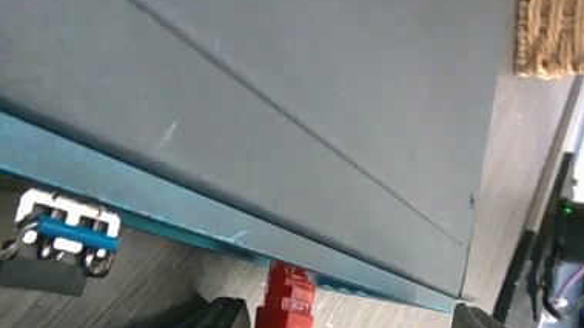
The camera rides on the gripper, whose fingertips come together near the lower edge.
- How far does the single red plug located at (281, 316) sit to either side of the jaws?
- My estimate is 15 millimetres to the left.
